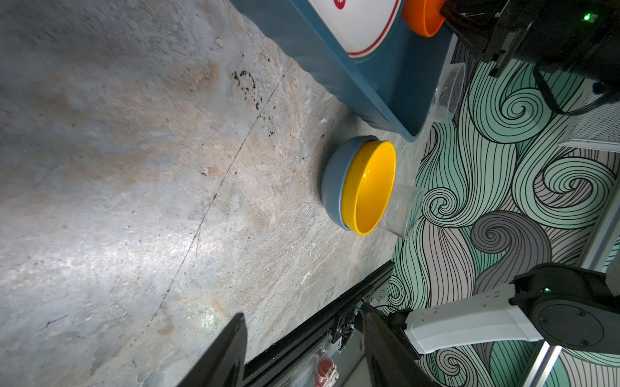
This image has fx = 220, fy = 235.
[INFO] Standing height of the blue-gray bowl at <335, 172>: 3.8 cm
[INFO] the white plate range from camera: 19.4 cm
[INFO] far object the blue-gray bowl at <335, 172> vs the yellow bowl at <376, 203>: the yellow bowl
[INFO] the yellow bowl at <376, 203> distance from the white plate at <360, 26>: 19.8 cm
